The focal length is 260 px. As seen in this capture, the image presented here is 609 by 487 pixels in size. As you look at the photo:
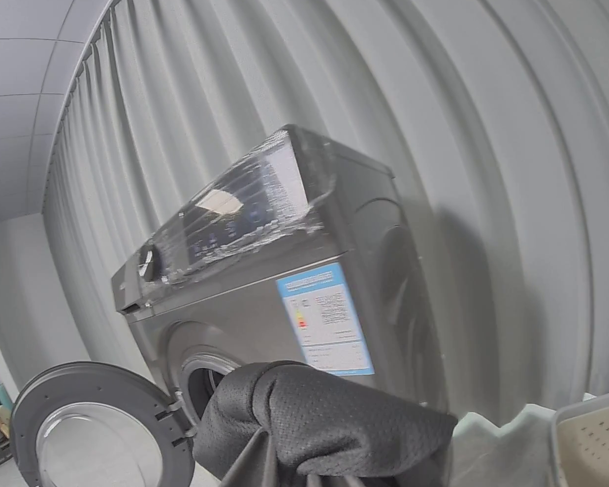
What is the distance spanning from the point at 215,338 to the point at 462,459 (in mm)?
815

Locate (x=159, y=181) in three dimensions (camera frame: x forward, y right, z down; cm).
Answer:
(115.9, -70.2, -32.6)

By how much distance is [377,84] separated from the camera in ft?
2.342

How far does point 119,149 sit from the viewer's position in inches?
49.76

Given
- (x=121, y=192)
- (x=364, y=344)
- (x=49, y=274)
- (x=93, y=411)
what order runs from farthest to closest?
(x=49, y=274) → (x=121, y=192) → (x=93, y=411) → (x=364, y=344)

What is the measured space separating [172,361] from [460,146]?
822 millimetres

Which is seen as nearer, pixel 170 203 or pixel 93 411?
pixel 93 411

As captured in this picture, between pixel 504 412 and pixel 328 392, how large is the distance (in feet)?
3.062

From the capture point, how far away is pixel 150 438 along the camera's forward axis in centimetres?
40.2

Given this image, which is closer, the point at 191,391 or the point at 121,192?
the point at 191,391

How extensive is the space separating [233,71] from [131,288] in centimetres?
90.6

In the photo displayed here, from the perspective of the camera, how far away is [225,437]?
7.5 centimetres

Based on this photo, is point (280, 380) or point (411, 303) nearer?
point (280, 380)

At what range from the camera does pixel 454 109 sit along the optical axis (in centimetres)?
58.7

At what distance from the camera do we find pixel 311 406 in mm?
65

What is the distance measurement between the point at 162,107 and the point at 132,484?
1474 millimetres

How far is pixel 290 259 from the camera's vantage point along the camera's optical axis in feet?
0.776

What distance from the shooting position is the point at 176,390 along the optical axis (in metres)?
0.476

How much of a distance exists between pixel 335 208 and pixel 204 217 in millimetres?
155

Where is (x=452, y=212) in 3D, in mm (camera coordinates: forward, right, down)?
(648, 396, -92)

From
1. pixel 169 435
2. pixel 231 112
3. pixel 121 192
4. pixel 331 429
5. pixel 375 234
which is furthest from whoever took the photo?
pixel 121 192

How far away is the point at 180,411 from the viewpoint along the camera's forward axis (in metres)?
0.470

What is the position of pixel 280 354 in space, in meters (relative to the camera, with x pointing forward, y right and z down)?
(0.266, -0.025, 0.123)
